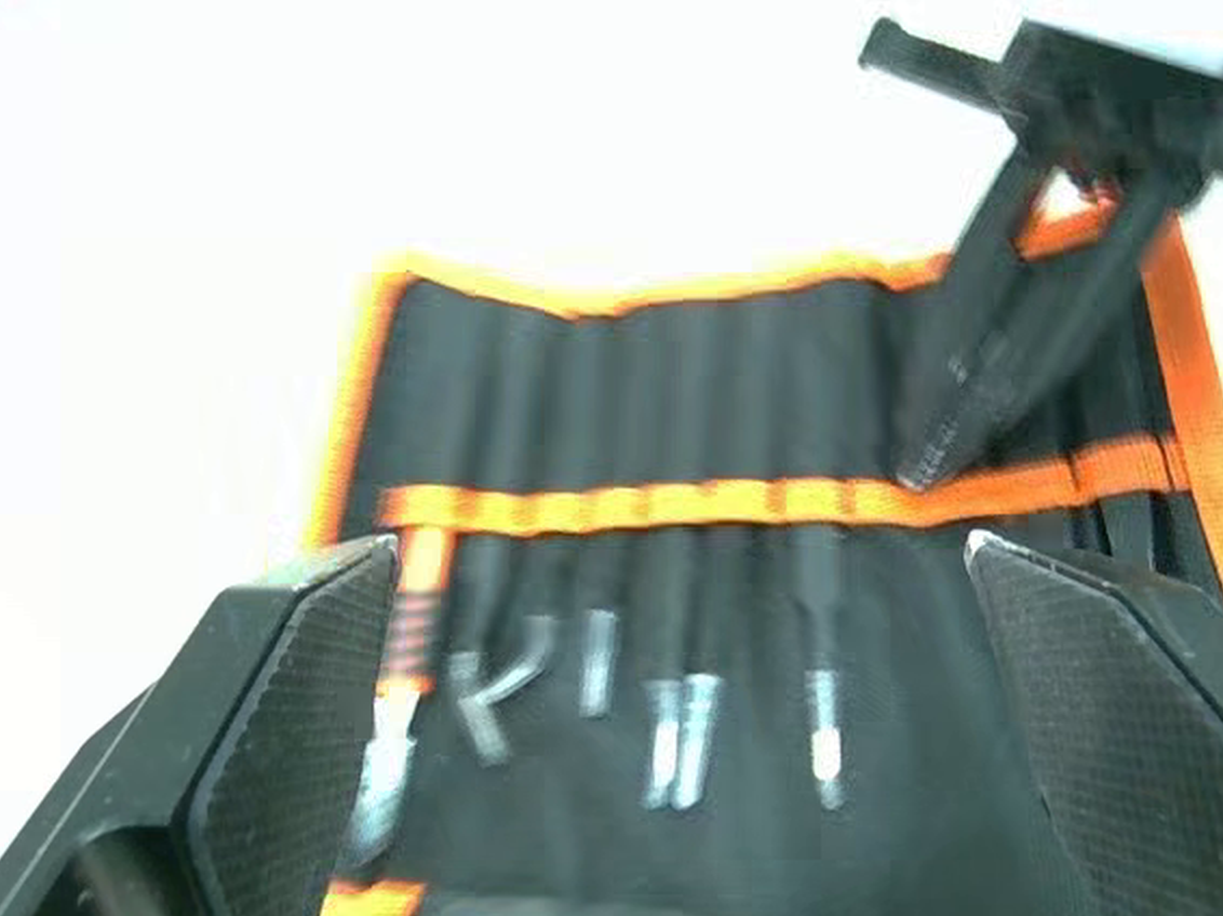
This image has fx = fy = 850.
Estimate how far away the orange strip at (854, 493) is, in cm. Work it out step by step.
Physical span ≈ 18.3 cm
Opposite edges: (386, 526), (1183, 471)
Span in the image = √((1183 - 386)² + (526 - 471)²) = 799 px
Depth = focal length · physical span / span in the image = 850 · 18.3 / 799 = 19.5 cm
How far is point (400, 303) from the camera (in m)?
0.24
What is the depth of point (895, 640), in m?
0.19
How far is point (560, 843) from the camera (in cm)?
18.8
